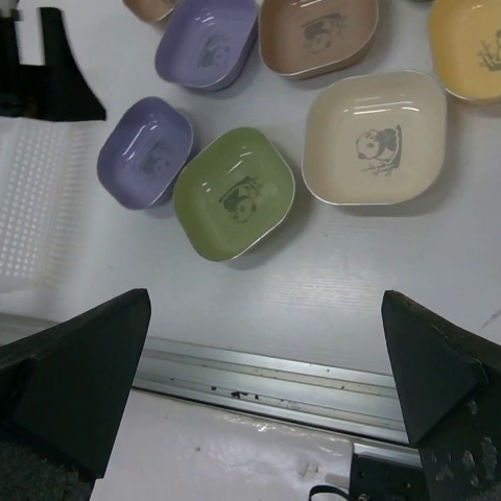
* **fingertip plane to the green plate seen at column 234, row 192:** 295 millimeters
* **fingertip plane to the yellow plate seen at column 498, row 49:** 337 millimeters
